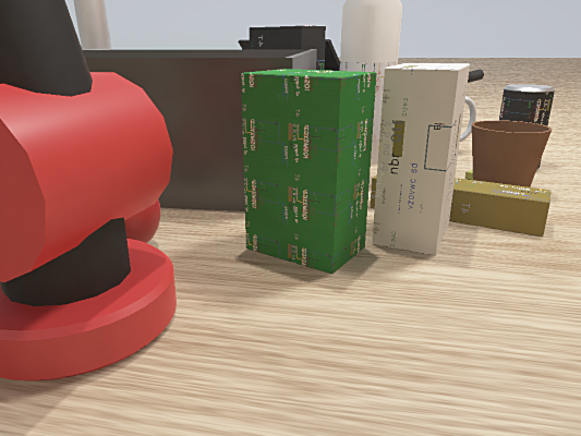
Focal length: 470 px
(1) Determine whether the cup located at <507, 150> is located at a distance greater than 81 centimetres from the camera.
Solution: No
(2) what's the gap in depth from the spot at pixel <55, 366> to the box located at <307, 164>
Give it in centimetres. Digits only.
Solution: 11.3
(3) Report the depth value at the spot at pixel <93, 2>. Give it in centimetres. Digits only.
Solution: 102.4
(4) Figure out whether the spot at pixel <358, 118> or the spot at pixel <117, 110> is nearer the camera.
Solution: spot at pixel <117, 110>
